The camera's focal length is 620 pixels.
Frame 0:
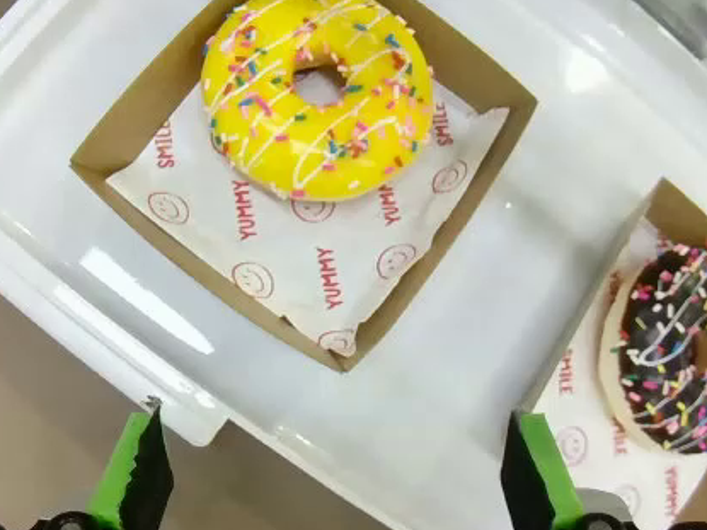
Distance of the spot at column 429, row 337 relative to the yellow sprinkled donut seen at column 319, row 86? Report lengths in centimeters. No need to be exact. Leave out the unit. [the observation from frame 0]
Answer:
11
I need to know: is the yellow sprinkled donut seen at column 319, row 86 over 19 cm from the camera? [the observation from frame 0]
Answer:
yes
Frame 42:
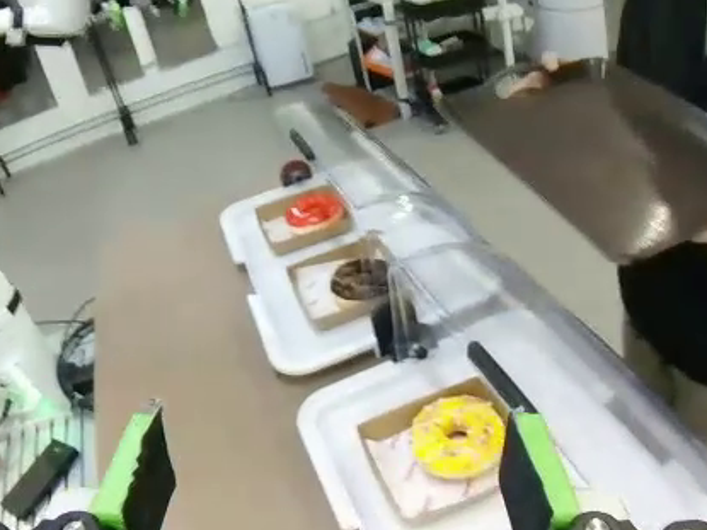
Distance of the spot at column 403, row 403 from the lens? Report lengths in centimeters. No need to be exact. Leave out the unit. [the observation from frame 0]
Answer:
25
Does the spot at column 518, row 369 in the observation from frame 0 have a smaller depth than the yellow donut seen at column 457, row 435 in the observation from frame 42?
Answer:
yes
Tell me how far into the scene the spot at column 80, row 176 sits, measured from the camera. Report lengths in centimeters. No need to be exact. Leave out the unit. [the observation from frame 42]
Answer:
369
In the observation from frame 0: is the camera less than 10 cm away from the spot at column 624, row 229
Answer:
no
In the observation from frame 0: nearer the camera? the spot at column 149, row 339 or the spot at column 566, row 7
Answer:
spot at column 149, row 339
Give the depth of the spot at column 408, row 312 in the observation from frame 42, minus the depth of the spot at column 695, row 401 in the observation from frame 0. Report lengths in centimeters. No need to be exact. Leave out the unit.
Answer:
41
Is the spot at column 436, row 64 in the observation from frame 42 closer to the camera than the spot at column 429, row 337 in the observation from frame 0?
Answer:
no
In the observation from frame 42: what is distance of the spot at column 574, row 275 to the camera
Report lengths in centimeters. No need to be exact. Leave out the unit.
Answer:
209
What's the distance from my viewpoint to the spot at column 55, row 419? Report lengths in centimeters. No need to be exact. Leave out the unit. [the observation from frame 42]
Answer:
95
